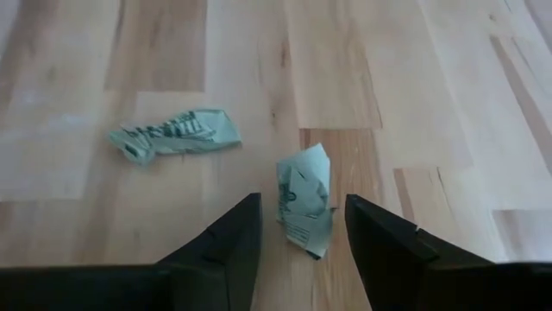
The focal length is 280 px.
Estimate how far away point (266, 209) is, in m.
0.117
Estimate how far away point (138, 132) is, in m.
0.117
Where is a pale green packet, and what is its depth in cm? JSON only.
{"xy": [200, 132], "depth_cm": 11.8}
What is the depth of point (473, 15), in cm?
18.9
